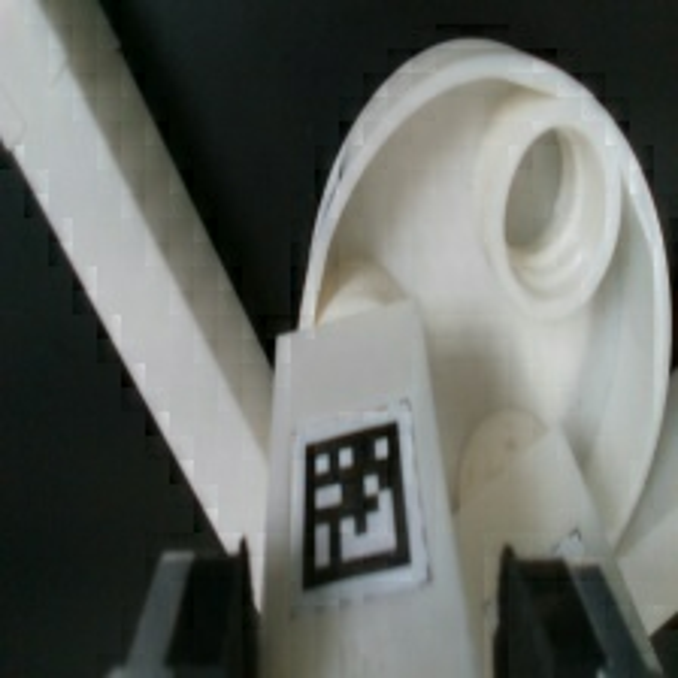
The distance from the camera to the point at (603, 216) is 122 mm.
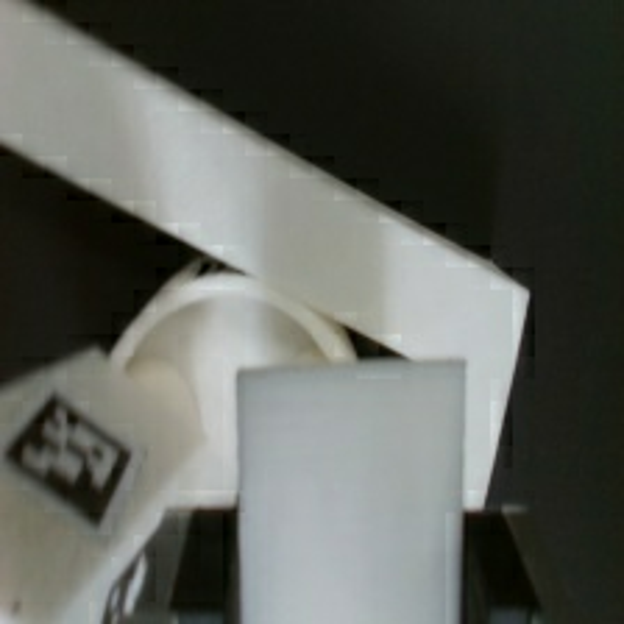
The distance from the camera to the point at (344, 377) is 74 mm.
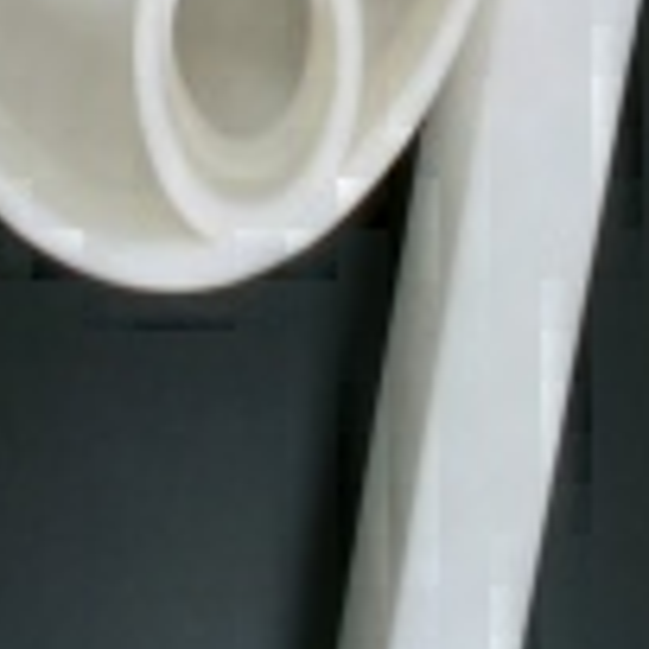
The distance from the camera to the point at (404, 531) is 159 mm.
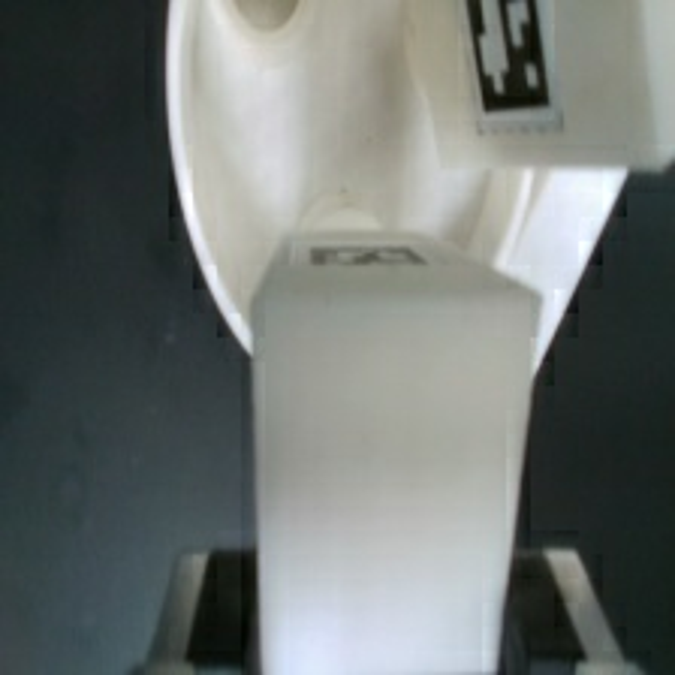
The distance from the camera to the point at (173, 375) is 162 mm.
